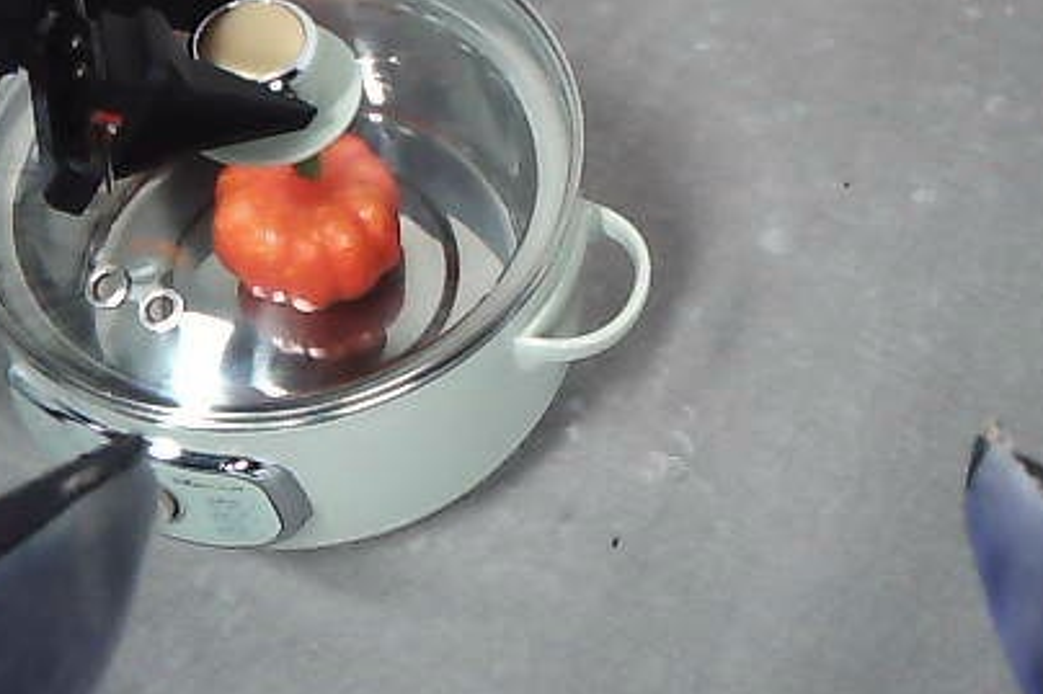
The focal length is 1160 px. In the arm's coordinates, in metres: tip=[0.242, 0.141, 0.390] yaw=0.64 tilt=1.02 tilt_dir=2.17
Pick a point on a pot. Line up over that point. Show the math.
Pot: pixel (416, 426)
Spot straight below the gripper: below the picture
Offset right in the picture ~ -0.035 m
Offset up in the picture ~ 0.143 m
Picture right, in the arm's axes = (cos(yaw), sin(yaw)) = (cos(0.64), sin(0.64)) = (0.802, 0.597)
Picture up, in the arm's axes = (-sin(yaw), cos(yaw)) = (-0.597, 0.802)
Move = offset right * picture right + offset up * picture up = -0.035 * (0.802, 0.597) + 0.143 * (-0.597, 0.802) = (-0.113, 0.094) m
New position = tip + move = (0.242, 0.141) + (-0.113, 0.094) = (0.129, 0.235) m
Length of the move = sqrt((-0.113)**2 + 0.094**2) = 0.147 m
Lined up already (within 0.02 m)? 0.147 >= 0.02, so no
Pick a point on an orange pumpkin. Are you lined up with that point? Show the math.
Orange pumpkin: pixel (311, 218)
Spot straight below the gripper: below the picture
Offset right in the picture ~ -0.085 m
Offset up in the picture ~ 0.233 m
Picture right, in the arm's axes = (cos(yaw), sin(yaw)) = (cos(0.64), sin(0.64)) = (0.802, 0.597)
Picture up, in the arm's axes = (-sin(yaw), cos(yaw)) = (-0.597, 0.802)
Move = offset right * picture right + offset up * picture up = -0.085 * (0.802, 0.597) + 0.233 * (-0.597, 0.802) = (-0.207, 0.136) m
New position = tip + move = (0.242, 0.141) + (-0.207, 0.136) = (0.035, 0.277) m
Length of the move = sqrt((-0.207)**2 + 0.136**2) = 0.248 m
Lined up (within 0.02 m)? 0.248 >= 0.02, so no
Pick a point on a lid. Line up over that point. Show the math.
Lid: pixel (471, 117)
Spot straight below the gripper: below the picture
Offset right in the picture ~ -0.024 m
Offset up in the picture ~ 0.308 m
Picture right, in the arm's axes = (cos(yaw), sin(yaw)) = (cos(0.64), sin(0.64)) = (0.802, 0.597)
Picture up, in the arm's axes = (-sin(yaw), cos(yaw)) = (-0.597, 0.802)
Move = offset right * picture right + offset up * picture up = -0.024 * (0.802, 0.597) + 0.308 * (-0.597, 0.802) = (-0.203, 0.233) m
New position = tip + move = (0.242, 0.141) + (-0.203, 0.233) = (0.039, 0.374) m
Length of the move = sqrt((-0.203)**2 + 0.233**2) = 0.309 m
Lined up already (within 0.02 m)? 0.309 >= 0.02, so no
